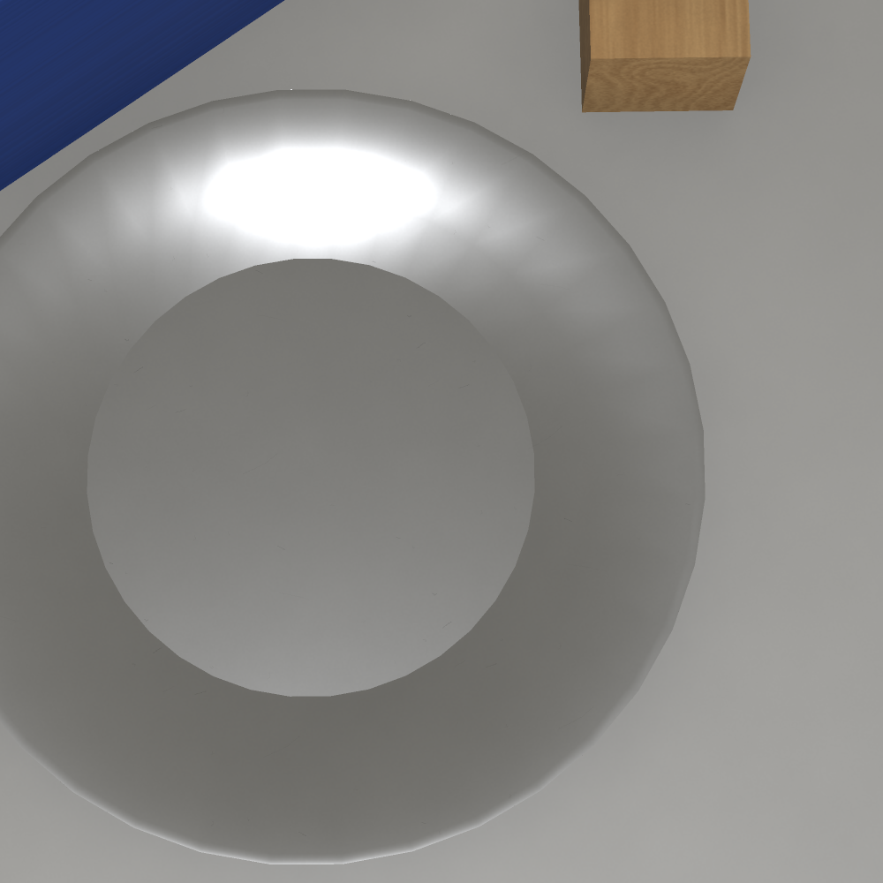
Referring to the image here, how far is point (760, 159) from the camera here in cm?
81.7

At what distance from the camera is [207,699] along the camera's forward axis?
2.540ft

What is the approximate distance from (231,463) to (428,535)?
6.2 cm

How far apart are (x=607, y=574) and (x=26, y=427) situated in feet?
0.57

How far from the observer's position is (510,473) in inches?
31.17

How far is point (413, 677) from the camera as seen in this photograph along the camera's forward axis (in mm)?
778

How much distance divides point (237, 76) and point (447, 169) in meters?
0.07

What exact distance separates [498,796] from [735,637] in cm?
8.6

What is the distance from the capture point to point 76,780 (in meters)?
0.76

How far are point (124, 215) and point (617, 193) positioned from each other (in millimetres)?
149

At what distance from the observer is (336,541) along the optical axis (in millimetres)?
787

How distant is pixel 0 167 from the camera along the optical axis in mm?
798

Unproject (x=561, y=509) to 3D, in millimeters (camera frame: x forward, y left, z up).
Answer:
(786, -35, -20)

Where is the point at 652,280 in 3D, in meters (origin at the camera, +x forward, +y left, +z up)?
(0.809, -0.064, 0.048)

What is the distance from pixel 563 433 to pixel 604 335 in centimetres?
3.1

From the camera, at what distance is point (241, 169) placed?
2.633 feet

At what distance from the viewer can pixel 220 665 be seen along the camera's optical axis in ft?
2.56

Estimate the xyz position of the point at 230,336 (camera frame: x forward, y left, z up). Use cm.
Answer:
(80.0, 6.3, 3.1)
